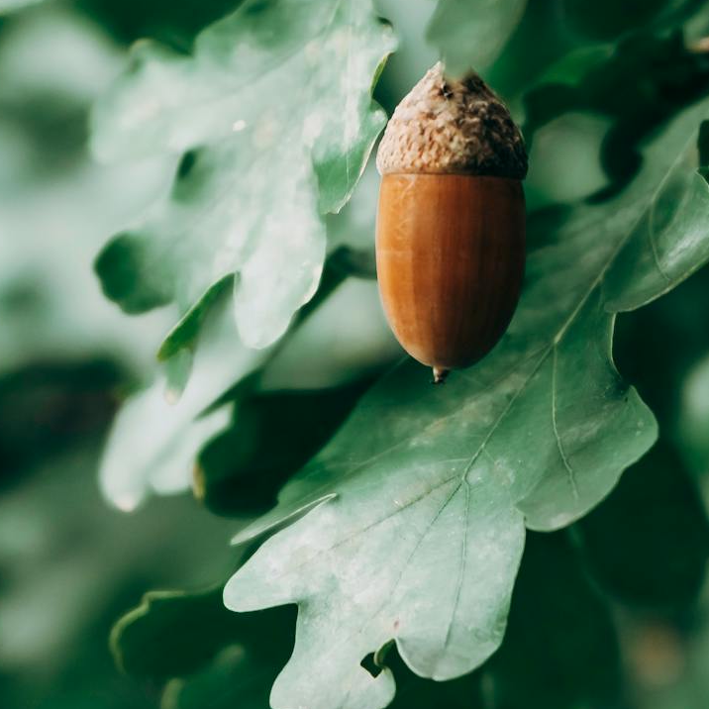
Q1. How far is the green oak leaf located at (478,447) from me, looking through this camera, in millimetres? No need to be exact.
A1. 188 millimeters

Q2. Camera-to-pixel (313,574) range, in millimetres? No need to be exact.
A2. 184 millimeters

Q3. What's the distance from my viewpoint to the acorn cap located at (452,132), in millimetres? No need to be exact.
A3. 198 millimeters

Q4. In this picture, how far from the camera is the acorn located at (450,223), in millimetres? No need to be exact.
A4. 191 millimeters

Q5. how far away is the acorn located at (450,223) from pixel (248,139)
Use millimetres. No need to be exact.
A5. 24 millimeters

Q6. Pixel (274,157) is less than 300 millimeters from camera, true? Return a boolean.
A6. True

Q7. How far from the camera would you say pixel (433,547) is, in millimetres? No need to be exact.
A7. 181 millimeters

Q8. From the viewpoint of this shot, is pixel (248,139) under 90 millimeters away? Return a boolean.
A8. False

